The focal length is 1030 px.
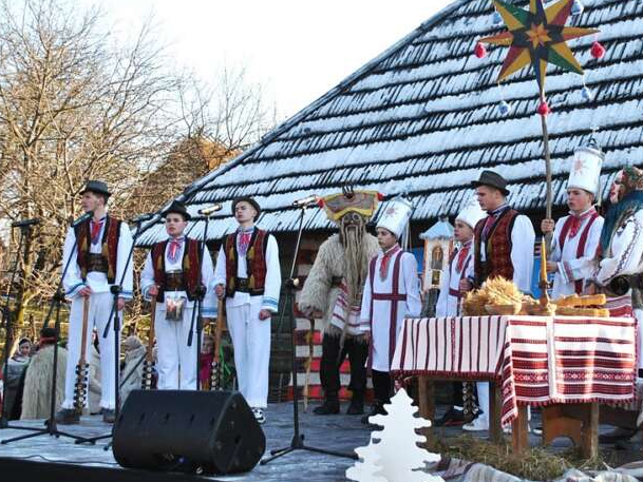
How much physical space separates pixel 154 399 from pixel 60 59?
16.9m

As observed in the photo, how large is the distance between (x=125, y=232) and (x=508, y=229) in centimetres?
337

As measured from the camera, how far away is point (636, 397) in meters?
5.87

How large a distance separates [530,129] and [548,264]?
391cm

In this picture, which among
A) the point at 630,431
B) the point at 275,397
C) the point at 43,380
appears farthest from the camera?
the point at 275,397

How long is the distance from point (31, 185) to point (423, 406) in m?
16.0

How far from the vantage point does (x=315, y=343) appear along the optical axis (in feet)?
39.7

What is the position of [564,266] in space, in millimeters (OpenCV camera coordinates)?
(1590, 166, 6706)

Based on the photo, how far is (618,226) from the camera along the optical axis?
6.44m

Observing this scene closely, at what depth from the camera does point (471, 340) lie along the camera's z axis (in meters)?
5.64

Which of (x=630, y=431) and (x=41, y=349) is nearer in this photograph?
(x=630, y=431)

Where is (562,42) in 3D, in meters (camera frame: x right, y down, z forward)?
(1.66, -1.37, 7.05)

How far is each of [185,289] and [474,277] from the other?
2661mm

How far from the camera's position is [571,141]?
32.3 feet

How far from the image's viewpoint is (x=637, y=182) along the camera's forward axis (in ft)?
21.6

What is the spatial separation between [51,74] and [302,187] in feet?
36.6

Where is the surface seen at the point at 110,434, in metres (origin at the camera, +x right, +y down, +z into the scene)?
(-1.55, 1.42, 7.60)

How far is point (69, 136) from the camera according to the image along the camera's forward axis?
68.8 feet

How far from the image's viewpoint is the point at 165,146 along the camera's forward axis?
23.4 metres

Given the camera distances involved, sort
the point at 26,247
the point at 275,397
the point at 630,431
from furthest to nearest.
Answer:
1. the point at 26,247
2. the point at 275,397
3. the point at 630,431

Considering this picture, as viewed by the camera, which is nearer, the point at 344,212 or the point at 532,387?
the point at 532,387

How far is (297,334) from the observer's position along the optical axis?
12051 mm
